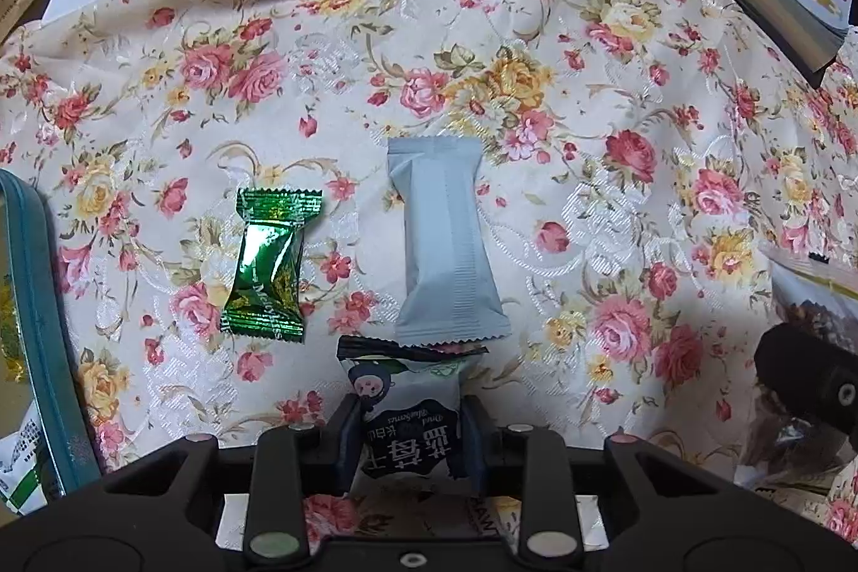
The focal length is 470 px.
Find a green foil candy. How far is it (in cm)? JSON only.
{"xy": [269, 263], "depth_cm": 16.5}
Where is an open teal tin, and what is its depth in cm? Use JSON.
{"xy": [41, 288], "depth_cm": 15.9}
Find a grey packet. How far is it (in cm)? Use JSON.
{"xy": [445, 250], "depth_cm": 16.4}
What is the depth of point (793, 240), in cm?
19.8
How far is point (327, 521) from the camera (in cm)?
16.6
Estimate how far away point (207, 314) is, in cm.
17.8
